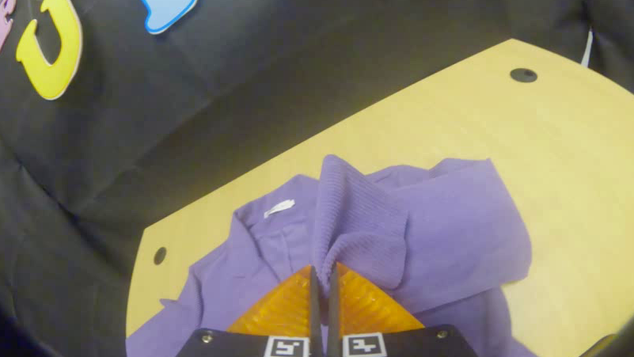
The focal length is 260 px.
Tell which is farther away: the purple garment at 259,256 or the spot at 187,82. Answer: It would be the spot at 187,82.
How far is the tabletop at 523,76 from me, looking through this camera? Answer: It's about 0.309 metres away.
Checking: how far is the black cloth wall at 322,51 from the purple garment at 259,256? Answer: Around 0.386 metres.
What's the spatial distance between the tabletop at 523,76 and the small white neck tag at 278,208? Answer: ~0.504 metres
Next: the spot at 148,247 or the black cloth wall at 322,51, which is closer to the camera? Answer: The closer one is the black cloth wall at 322,51.
